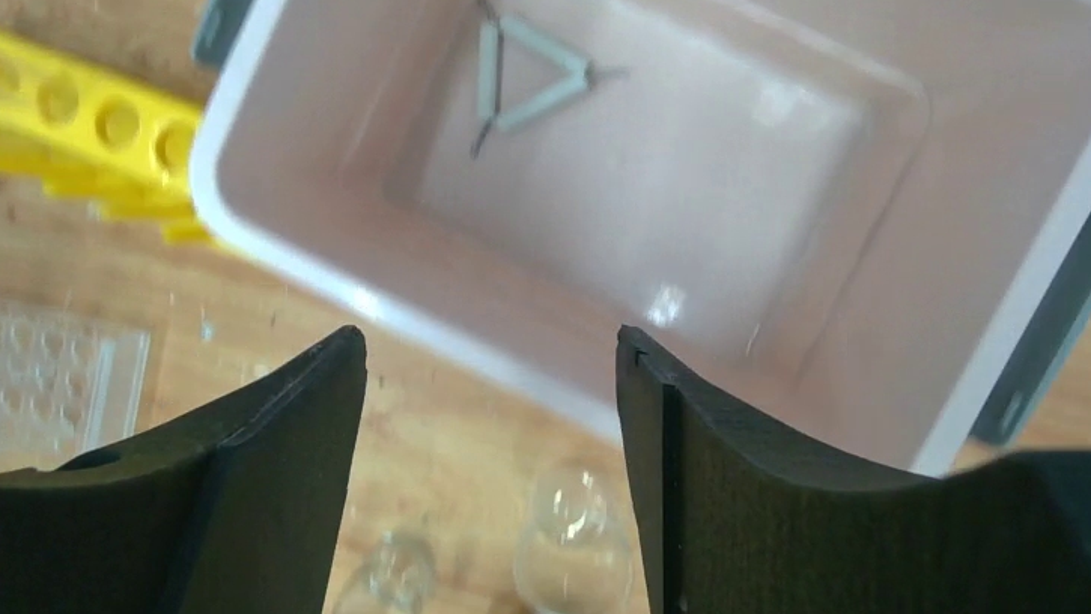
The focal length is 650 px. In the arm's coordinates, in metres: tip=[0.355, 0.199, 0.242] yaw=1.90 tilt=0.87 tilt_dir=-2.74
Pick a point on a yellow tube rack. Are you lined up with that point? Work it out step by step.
Yellow tube rack: pixel (59, 124)
Going straight down, the gripper lands at: (537, 295)
Offset right in the picture ≈ -0.218 m
Offset up in the picture ≈ 0.082 m
Picture right, in the arm's axes = (cos(yaw), sin(yaw)) = (cos(1.90), sin(1.90)) = (-0.323, 0.946)
Picture up, in the arm's axes = (-sin(yaw), cos(yaw)) = (-0.946, -0.323)
Move = offset right · picture right + offset up · picture up = -0.218 · (-0.323, 0.946) + 0.082 · (-0.946, -0.323) = (-0.007, -0.233) m
Target = tip + move = (0.355, 0.199) + (-0.007, -0.233) = (0.348, -0.034) m
Length of the move = √((-0.007)² + (-0.233)²) = 0.233 m
Lined up (within 0.02 m)? 0.233 ≥ 0.02, so no
